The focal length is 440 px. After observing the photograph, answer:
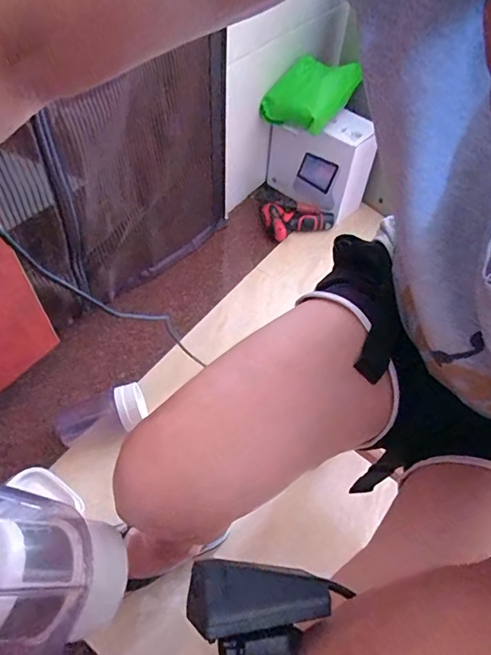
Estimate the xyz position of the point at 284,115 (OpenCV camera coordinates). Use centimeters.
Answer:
(10.1, -54.4, 111.8)

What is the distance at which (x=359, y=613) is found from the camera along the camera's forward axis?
0.752ft

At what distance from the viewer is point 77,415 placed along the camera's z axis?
0.829 meters

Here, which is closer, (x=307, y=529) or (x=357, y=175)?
(x=307, y=529)

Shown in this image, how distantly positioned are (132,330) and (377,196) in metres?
0.821

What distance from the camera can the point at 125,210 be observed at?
879mm

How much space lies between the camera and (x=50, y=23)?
0.240 m

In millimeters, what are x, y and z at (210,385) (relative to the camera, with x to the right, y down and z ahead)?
(-28, 46, 349)

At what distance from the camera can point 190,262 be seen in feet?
3.775

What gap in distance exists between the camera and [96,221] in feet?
2.664

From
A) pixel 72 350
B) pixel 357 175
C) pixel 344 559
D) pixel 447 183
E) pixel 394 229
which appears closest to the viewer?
pixel 447 183

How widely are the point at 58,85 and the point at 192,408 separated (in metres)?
0.235

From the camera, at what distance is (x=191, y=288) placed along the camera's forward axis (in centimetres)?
109.9

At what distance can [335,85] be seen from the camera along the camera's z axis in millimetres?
1078

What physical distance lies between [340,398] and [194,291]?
2.452 ft

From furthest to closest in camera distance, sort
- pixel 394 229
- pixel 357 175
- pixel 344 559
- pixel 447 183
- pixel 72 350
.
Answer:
pixel 357 175, pixel 72 350, pixel 344 559, pixel 394 229, pixel 447 183

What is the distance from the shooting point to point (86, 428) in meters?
0.827

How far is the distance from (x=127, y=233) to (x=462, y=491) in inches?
30.66

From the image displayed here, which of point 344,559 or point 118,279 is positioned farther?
point 118,279

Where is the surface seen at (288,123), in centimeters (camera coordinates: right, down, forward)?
(11.0, -52.2, 111.7)

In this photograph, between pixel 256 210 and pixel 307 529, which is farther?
pixel 256 210

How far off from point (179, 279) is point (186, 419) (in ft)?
2.687

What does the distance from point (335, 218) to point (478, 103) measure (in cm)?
106.4
